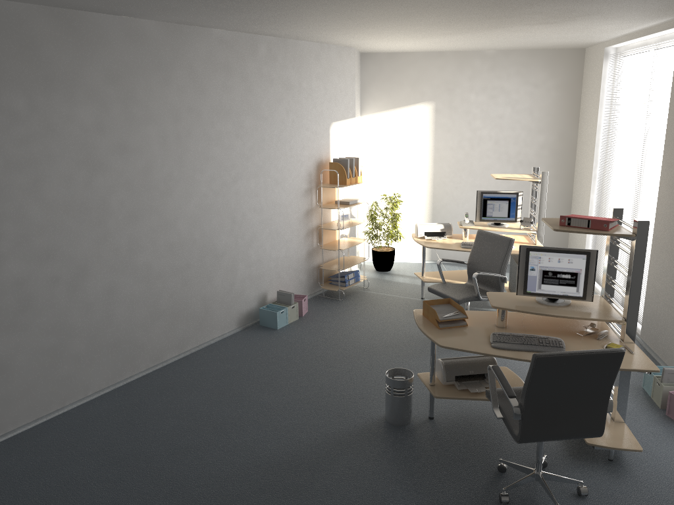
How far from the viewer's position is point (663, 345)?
5.25 metres

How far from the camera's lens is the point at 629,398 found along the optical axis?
4.67m

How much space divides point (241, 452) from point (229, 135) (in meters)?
3.06

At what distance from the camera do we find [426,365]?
5279 mm

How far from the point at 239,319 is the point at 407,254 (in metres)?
3.38

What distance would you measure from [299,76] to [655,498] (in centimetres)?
511

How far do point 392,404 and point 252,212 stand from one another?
8.95 ft

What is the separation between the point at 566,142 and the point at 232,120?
482 centimetres

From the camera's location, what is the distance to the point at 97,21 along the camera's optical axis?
4.39 m

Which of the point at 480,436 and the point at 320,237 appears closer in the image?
the point at 480,436

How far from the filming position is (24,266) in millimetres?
4165

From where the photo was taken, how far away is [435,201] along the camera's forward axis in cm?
849

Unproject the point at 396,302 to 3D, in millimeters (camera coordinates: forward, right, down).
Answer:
(6961, 710, 600)

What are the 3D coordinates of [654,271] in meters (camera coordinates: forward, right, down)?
(5.48, 2.98, 0.18)

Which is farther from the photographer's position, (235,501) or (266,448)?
(266,448)

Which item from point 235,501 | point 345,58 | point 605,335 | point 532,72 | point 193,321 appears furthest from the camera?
point 532,72

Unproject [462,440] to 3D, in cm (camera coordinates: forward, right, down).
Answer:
(410, 88, 132)

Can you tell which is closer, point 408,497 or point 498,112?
point 408,497

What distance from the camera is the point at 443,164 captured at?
8339 millimetres

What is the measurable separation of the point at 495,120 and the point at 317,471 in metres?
5.90

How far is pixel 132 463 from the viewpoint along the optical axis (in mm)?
3888

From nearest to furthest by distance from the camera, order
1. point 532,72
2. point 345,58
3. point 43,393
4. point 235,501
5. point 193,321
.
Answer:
point 235,501 < point 43,393 < point 193,321 < point 345,58 < point 532,72

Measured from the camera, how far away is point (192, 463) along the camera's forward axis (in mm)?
3878
